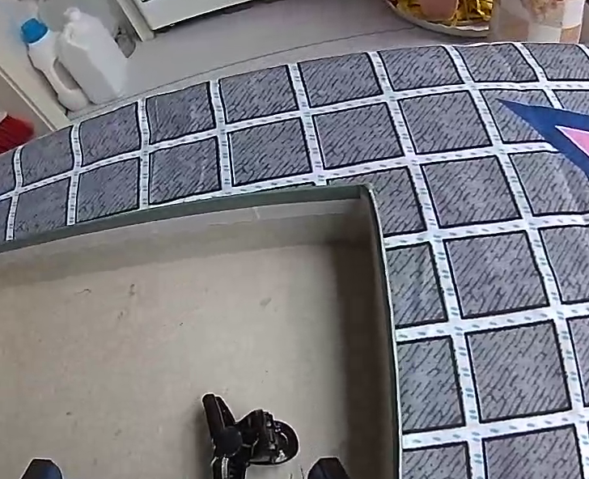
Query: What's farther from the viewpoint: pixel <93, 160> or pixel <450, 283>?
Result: pixel <93, 160>
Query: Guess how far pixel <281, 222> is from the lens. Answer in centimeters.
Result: 19.3
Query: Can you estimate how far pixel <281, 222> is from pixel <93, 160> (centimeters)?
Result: 13.1
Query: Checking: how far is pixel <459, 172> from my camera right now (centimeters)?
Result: 21.3
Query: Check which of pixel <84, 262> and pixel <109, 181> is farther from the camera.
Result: pixel <109, 181>
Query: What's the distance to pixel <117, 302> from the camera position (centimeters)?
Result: 20.9
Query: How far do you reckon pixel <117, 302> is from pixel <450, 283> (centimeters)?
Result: 14.1
